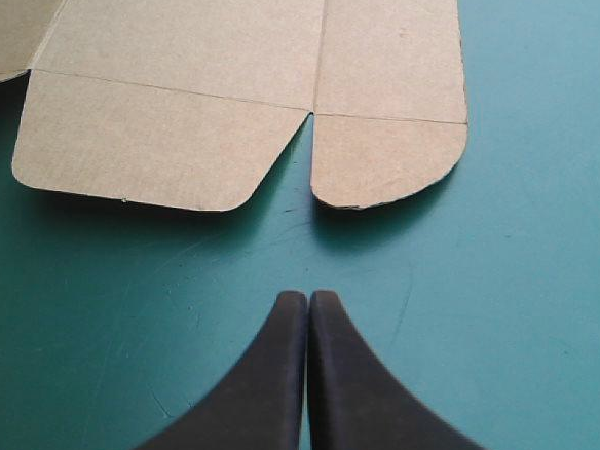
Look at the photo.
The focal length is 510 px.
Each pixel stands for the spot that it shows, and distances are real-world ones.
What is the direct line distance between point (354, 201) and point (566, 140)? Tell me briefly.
Close to 0.139 meters.

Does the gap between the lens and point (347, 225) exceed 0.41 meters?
No.

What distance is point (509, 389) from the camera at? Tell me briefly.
About 0.230 meters from the camera.

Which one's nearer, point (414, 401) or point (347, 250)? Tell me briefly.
Point (414, 401) is closest.

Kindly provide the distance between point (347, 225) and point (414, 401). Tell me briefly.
My estimate is 0.198 meters.

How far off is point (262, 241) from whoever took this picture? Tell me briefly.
About 0.270 meters.

